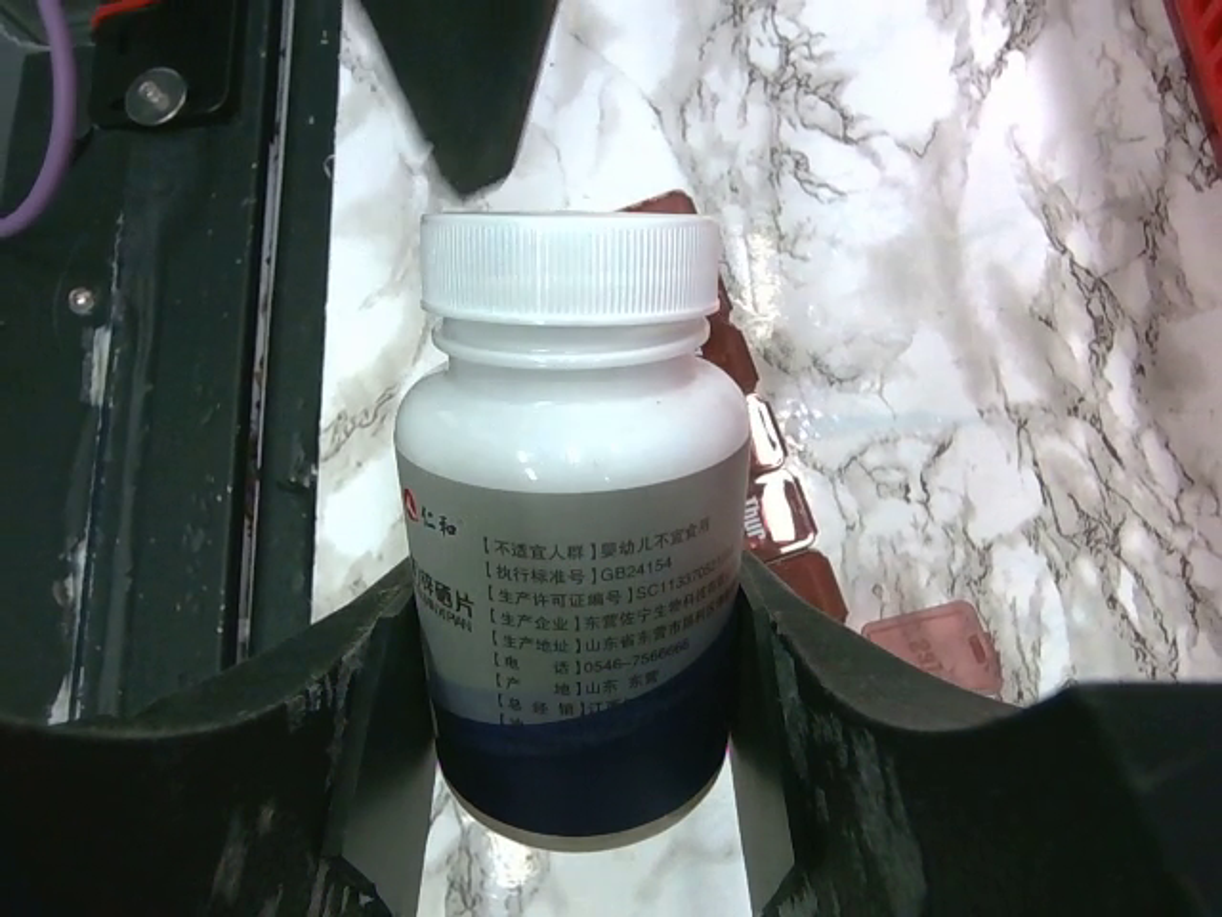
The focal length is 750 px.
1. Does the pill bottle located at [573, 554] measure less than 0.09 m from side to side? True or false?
true
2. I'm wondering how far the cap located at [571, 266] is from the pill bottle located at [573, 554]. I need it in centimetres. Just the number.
3.4
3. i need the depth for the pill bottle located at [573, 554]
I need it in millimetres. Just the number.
91
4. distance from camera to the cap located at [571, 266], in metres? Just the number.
0.084
